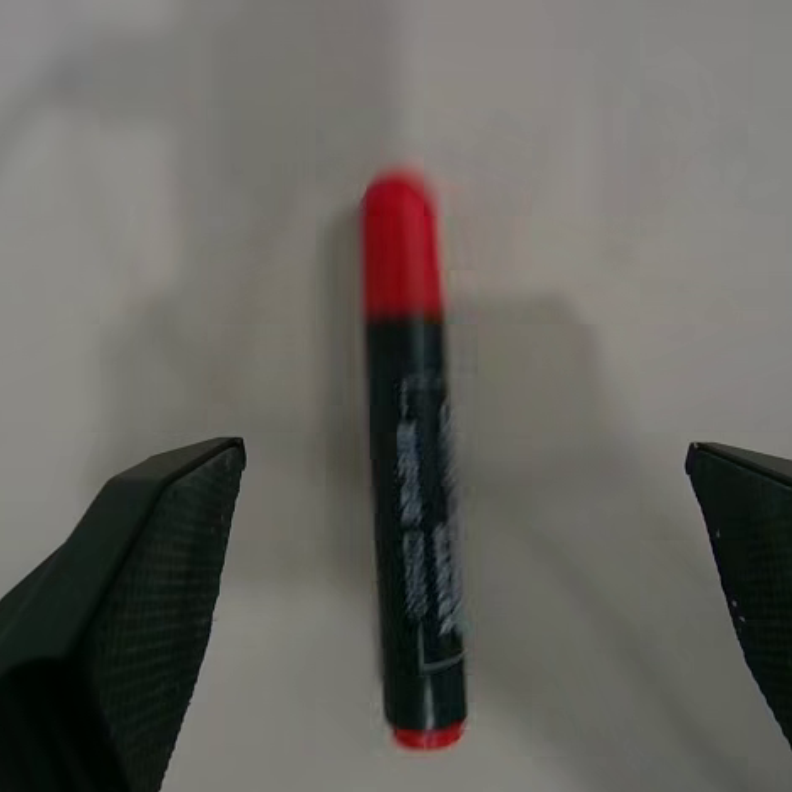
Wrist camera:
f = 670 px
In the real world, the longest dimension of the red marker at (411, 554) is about 12.4 cm.
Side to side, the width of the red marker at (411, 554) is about 1.7 cm.
